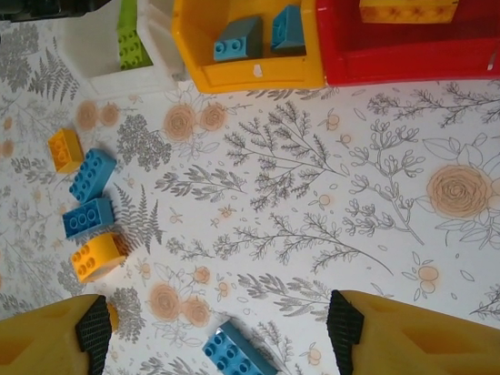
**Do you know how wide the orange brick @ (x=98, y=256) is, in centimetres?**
Somewhere near 5.3 cm.

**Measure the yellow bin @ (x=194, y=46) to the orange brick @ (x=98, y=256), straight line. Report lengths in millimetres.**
I'd say 238 mm.

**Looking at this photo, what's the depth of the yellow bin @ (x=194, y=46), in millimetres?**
Approximately 312 mm.

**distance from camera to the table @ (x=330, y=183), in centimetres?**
Close to 30.5 cm.

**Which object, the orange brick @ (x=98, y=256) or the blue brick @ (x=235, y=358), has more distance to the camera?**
The orange brick sits farther back.

